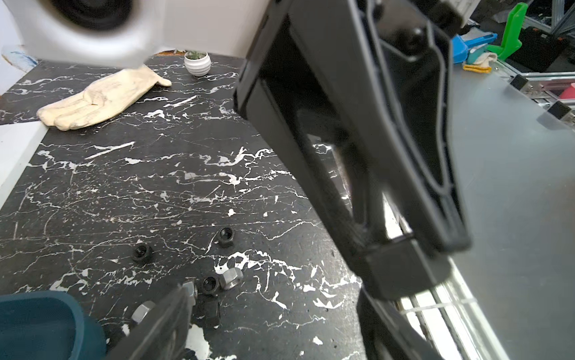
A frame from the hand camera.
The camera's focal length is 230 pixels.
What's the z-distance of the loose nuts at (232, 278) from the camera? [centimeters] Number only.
25.3

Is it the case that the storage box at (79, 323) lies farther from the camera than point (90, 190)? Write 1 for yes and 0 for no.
0

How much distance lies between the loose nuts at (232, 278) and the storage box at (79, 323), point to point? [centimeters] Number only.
13.2

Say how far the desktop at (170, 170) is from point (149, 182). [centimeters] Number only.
3.5

